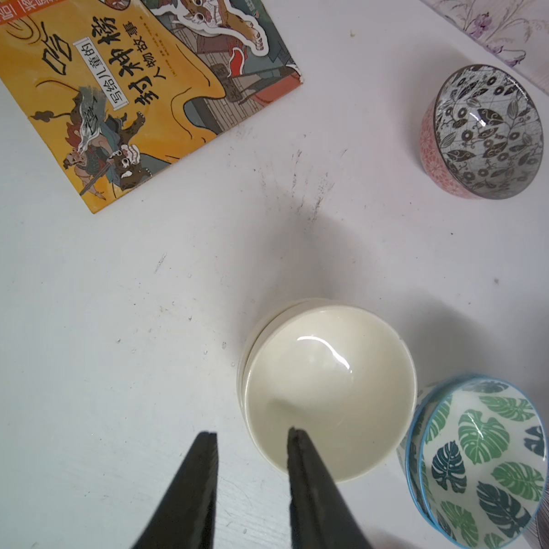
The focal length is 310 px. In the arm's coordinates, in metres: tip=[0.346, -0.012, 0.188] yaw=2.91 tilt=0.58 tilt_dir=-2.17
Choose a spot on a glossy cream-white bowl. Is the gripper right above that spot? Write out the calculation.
Glossy cream-white bowl: pixel (328, 370)
Where the gripper would land: (207, 346)
Offset right in the picture ≈ 0.093 m
Offset up in the picture ≈ -0.014 m
Picture right, in the arm's axes = (cos(yaw), sin(yaw)) = (cos(2.91), sin(2.91)) = (-0.973, 0.230)
Picture up, in the arm's axes = (-sin(yaw), cos(yaw)) = (-0.230, -0.973)
Move = offset right × picture right + offset up × picture up = 0.093 × (-0.973, 0.230) + (-0.014) × (-0.230, -0.973) = (-0.087, 0.035) m
Goal = tip + move = (0.346, -0.012) + (-0.087, 0.035) = (0.259, 0.023) m
Length of the move = √((-0.087)² + 0.035²) = 0.094 m
Lined up (within 0.02 m)? 0.094 ≥ 0.02, so no
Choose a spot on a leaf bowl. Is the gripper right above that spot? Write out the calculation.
Leaf bowl: pixel (480, 142)
Where the gripper would land: (207, 346)
Offset right in the picture ≈ 0.280 m
Offset up in the picture ≈ 0.191 m
Picture right, in the arm's axes = (cos(yaw), sin(yaw)) = (cos(2.91), sin(2.91)) = (-0.973, 0.230)
Picture up, in the arm's axes = (-sin(yaw), cos(yaw)) = (-0.230, -0.973)
Move = offset right × picture right + offset up × picture up = 0.280 × (-0.973, 0.230) + 0.191 × (-0.230, -0.973) = (-0.316, -0.121) m
Goal = tip + move = (0.346, -0.012) + (-0.316, -0.121) = (0.030, -0.133) m
Length of the move = √((-0.316)² + (-0.121)²) = 0.338 m
Lined up (within 0.02 m)? 0.338 ≥ 0.02, so no
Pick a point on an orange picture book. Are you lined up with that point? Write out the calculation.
Orange picture book: pixel (129, 78)
Where the gripper would land: (207, 346)
Offset right in the picture ≈ -0.068 m
Offset up in the picture ≈ 0.214 m
Picture right, in the arm's axes = (cos(yaw), sin(yaw)) = (cos(2.91), sin(2.91)) = (-0.973, 0.230)
Picture up, in the arm's axes = (-sin(yaw), cos(yaw)) = (-0.230, -0.973)
Move = offset right × picture right + offset up × picture up = -0.068 × (-0.973, 0.230) + 0.214 × (-0.230, -0.973) = (0.017, -0.224) m
Goal = tip + move = (0.346, -0.012) + (0.017, -0.224) = (0.363, -0.236) m
Length of the move = √(0.017² + (-0.224)²) = 0.225 m
Lined up (within 0.02 m)? 0.225 ≥ 0.02, so no
